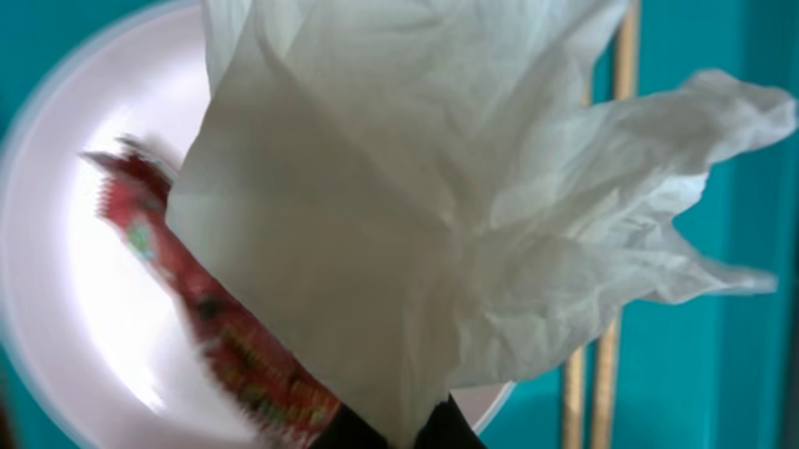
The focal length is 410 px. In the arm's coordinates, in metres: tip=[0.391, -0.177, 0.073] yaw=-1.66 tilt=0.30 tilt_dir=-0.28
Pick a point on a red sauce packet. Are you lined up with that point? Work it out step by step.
Red sauce packet: at (290, 404)
Where the gripper would land: (387, 280)
Gap right in the picture ≈ -0.036 m
Gap up in the picture ≈ -0.038 m
Picture right, in the arm's axes = (cos(yaw), sin(yaw)) = (cos(-1.66), sin(-1.66)) = (-0.089, -0.996)
Picture up, in the arm's axes = (-sin(yaw), cos(yaw)) = (0.996, -0.089)
Move = gap right × picture right + gap up × picture up = -0.036 × (-0.089, -0.996) + (-0.038) × (0.996, -0.089) = (-0.035, 0.039) m
Target = tip + move = (0.391, -0.177) + (-0.035, 0.039) = (0.356, -0.138) m
Length of the move = √((-0.035)² + 0.039²) = 0.052 m
Lined up (within 0.02 m)? 0.052 ≥ 0.02, so no
